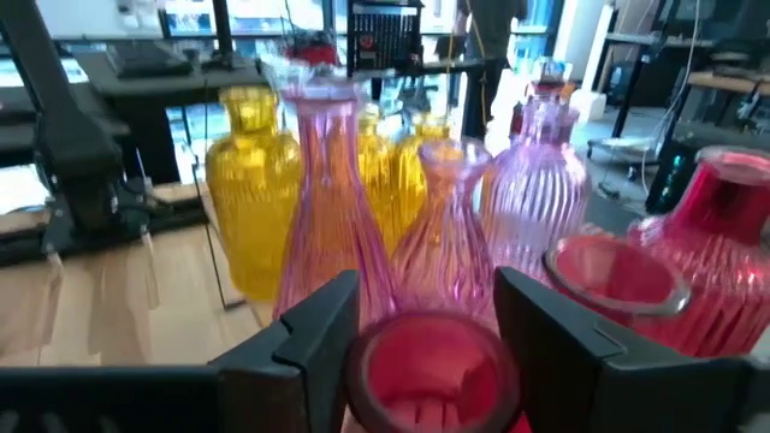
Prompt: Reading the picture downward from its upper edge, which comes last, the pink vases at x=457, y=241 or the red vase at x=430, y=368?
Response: the red vase

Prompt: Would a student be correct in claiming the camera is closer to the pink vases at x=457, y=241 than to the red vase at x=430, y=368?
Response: no

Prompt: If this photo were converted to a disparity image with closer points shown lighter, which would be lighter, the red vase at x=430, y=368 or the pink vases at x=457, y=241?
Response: the red vase

